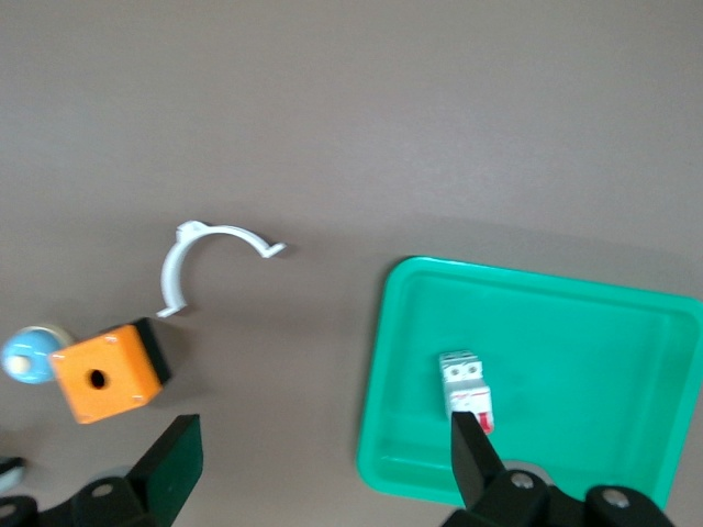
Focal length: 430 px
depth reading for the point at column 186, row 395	18.9 in.
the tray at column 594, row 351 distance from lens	17.8 in.
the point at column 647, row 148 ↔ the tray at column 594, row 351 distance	8.4 in.
